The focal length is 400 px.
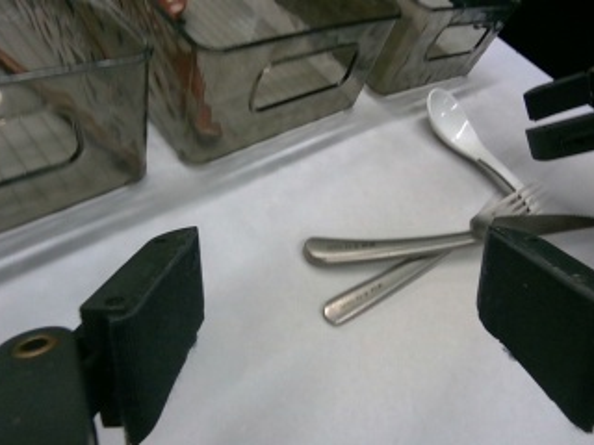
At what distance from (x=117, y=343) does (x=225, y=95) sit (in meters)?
0.16

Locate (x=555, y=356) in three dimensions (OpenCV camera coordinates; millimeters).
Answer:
(50, 26, 75)

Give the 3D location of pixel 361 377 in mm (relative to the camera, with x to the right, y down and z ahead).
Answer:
(30, 73, 189)

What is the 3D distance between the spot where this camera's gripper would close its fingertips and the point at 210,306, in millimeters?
97

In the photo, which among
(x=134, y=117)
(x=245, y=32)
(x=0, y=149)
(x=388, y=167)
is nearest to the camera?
(x=134, y=117)

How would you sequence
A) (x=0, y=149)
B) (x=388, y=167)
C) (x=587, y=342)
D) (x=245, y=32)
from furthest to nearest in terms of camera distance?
(x=245, y=32) → (x=388, y=167) → (x=0, y=149) → (x=587, y=342)

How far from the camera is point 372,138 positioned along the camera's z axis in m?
0.30

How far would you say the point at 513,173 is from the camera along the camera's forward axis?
1.076ft

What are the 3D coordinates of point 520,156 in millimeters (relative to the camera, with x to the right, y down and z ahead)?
(198, -58, 348)

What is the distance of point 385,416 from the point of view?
7.13 inches

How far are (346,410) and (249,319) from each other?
0.06 m

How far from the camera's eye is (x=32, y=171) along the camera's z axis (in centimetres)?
16.6

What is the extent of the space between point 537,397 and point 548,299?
6.86 inches

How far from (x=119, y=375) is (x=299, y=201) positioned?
0.18 metres

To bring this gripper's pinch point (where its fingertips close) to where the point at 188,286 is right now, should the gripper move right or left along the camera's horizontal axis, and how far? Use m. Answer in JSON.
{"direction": "left", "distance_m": 0.037}

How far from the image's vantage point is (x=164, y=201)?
0.21m

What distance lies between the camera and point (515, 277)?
0.278ft

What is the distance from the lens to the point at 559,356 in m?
0.07

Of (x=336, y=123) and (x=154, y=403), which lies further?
(x=336, y=123)

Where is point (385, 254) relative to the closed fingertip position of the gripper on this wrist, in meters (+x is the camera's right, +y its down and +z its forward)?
(0.037, 0.011, 0.113)

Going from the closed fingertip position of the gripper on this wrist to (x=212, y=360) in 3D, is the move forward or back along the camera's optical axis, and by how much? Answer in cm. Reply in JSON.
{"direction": "forward", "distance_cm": 6.1}

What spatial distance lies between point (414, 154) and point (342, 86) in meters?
0.08

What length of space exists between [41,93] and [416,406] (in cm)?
20.1

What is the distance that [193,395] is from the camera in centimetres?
16.4

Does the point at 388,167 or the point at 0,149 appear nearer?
the point at 0,149

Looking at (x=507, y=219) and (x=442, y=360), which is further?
(x=507, y=219)

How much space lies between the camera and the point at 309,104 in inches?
10.28
